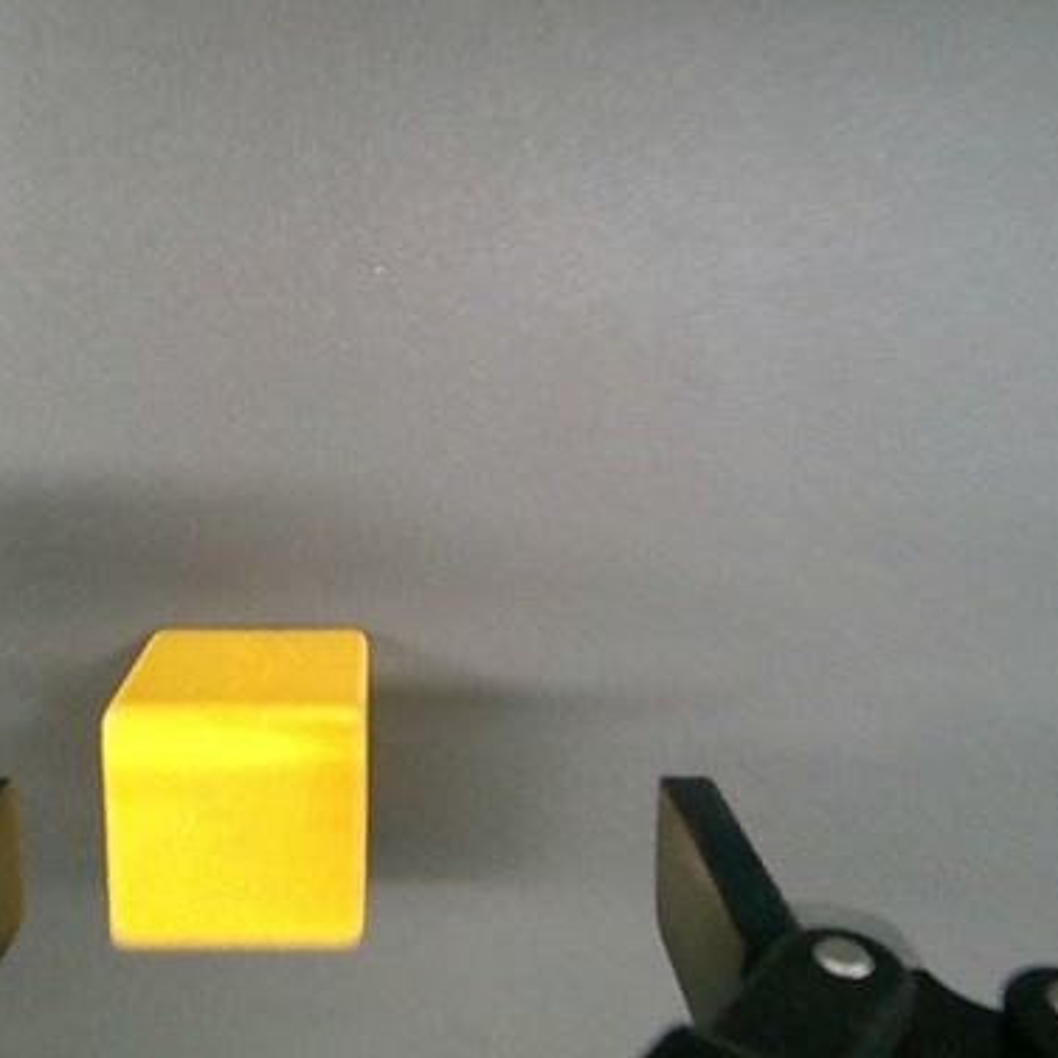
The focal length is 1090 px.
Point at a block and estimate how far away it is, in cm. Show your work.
Pixel: (234, 789)
Endpoints: (102, 789), (367, 789)
Span in the image = 367 − 102 = 265 px
Physical span ≈ 4.7 cm
Depth = focal length × physical span ÷ span in the image = 1090 × 4.7 ÷ 265 = 19.3 cm
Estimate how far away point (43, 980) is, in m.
0.268
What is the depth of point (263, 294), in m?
0.251
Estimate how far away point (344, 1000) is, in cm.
27.0
